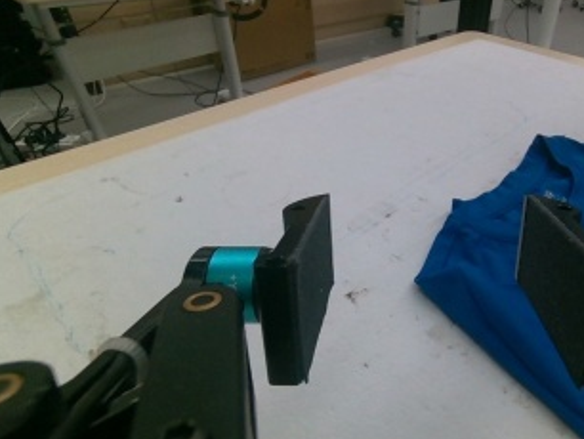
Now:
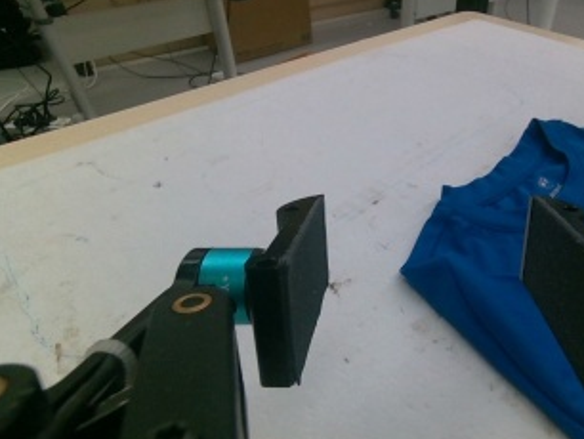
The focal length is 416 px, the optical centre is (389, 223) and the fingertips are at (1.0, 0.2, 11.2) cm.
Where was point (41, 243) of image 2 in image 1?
[70, 255]
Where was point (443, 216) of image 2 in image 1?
[454, 228]
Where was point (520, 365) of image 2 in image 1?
[532, 369]
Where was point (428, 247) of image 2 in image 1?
[441, 258]
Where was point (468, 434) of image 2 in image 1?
[484, 434]
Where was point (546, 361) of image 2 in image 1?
[557, 365]
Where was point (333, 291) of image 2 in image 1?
[350, 300]
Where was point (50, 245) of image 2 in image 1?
[79, 257]
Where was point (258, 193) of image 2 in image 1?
[276, 207]
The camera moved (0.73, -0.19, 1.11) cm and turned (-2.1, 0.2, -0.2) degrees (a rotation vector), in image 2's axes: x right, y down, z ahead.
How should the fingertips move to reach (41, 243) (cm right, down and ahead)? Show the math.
Same point in image 1: (70, 255)
Lens distortion: small
Without the rotation = (70, 255) rotated by (2.1, -0.2, 0.2) degrees = (68, 239)
Disparity in x = 68 - 41 = 27 px
Pixels from centre = 68 - 389 = -321 px
Depth = (focal length * move right - pixels from centre * move ahead) / disparity = (416 * 0.73 - (-321) * 1.11) / 27 = (303.68 - (-356.31)) / 27 = 659.99 / 27 = 24.4 cm
Right of the camera ~ -20.7 cm
Down from the camera ~ 1.2 cm
Offset = (right, down, depth) - fingertips = (-20.7, 1.2, 24.4) - (1.0, 0.2, 11.2) = (-21.7, 1.0, 13.2) cm
Would closing now pinch that exact spot? no
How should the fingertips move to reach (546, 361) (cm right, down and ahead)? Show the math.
Same point in image 1: (557, 365)
Lens distortion: small
Without the rotation = (557, 365) rotated by (2.1, -0.2, 0.2) degrees = (553, 349)
Disparity in y = 349 - 361 = -12 px
Pixels from centre = 349 - 223 = 126 px
Depth = (focal length * move down - pixels from centre * move ahead) / disparity = (416 * (-0.19) - 126 * 1.11) / (-12) = (-79.04 - 139.86) / (-12) = -218.9 / (-12) = 18.2 cm
Right of the camera = (x - centre x) * depth / focal length = (546 - 389) * 18.2 / 416 = 6.9 cm
Down from the camera = (y - centre y) * depth / focal length = (361 - 223) * 18.2 / 416 = 6.0 cm
Offset = (right, down, depth) - fingertips = (6.9, 6.0, 18.2) - (1.0, 0.2, 11.2) = (5.9, 5.8, 7.0) cm
Would closing now pinch that exact spot? no
